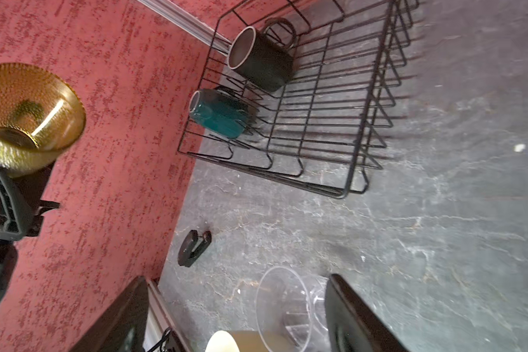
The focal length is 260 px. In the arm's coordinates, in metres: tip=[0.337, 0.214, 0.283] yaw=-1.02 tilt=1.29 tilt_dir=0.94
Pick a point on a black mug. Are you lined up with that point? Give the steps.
Black mug: at (261, 59)
Going straight down, the gripper lands at: (483, 325)
Error right in the picture ≈ -0.120 m
Error up in the picture ≈ 0.370 m
Picture right, in the arm's axes = (cos(yaw), sin(yaw)) = (cos(-1.02), sin(-1.02)) = (0.523, -0.852)
Picture up, in the arm's axes = (-sin(yaw), cos(yaw)) = (0.852, 0.523)
Move = error right × picture right + error up × picture up = -0.120 × (0.523, -0.852) + 0.370 × (0.852, 0.523) = (0.252, 0.296) m
Goal = tip + move = (0.337, 0.214) + (0.252, 0.296) = (0.589, 0.510) m
Distance to move = √(0.252² + 0.296²) = 0.389 m
Lined up (within 0.02 m)? 0.389 ≥ 0.02, so no
